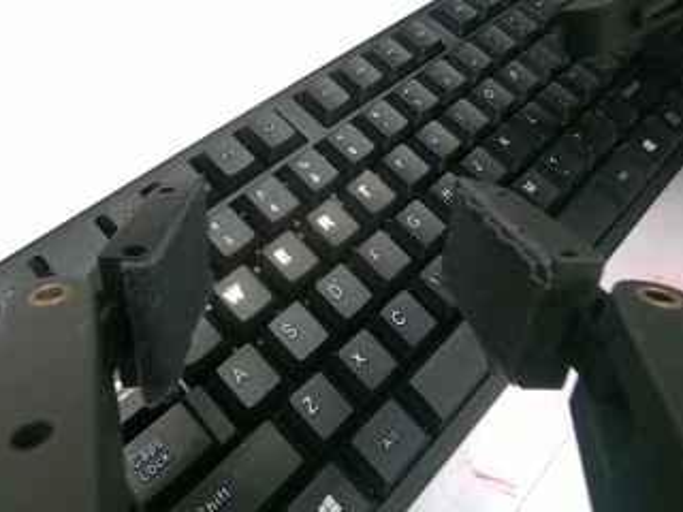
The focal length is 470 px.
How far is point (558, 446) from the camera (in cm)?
14.8
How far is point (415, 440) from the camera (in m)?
0.127
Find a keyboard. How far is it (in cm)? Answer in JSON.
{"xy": [342, 389], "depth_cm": 13.1}
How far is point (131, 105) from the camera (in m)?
0.188
